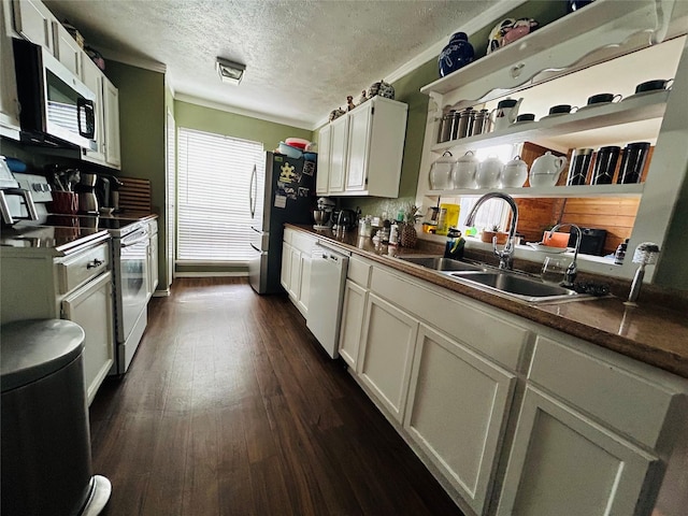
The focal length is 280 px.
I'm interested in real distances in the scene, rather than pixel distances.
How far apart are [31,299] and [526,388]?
1.74m

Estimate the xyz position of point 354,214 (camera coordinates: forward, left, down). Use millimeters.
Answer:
(3221, -119, -506)

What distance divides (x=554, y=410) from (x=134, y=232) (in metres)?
2.35

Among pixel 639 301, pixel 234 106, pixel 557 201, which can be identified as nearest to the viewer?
pixel 639 301

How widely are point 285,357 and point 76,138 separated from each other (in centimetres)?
199

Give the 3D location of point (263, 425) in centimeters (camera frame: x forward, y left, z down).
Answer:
(144, 42, 87)

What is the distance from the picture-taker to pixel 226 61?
252 centimetres

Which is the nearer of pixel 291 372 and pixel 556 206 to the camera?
pixel 291 372

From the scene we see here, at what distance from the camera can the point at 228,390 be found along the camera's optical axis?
167 centimetres

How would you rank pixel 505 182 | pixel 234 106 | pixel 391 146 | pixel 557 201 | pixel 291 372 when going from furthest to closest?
pixel 234 106 > pixel 557 201 > pixel 391 146 > pixel 291 372 > pixel 505 182

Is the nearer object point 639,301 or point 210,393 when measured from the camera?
point 639,301

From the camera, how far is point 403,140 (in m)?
2.40

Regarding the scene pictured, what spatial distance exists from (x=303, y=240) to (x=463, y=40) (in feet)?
6.26

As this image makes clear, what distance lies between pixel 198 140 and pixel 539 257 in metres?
4.07

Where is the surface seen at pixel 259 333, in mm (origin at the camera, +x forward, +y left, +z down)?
(2434, 741, 666)

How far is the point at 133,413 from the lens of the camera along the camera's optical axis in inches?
56.7

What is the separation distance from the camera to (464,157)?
176 cm

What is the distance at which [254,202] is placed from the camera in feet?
12.1

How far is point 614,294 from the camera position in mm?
1114

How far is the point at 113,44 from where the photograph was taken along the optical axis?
2.48m

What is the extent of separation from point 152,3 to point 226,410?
105 inches

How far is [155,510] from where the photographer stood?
39.7 inches

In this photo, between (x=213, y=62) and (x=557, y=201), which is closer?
(x=213, y=62)
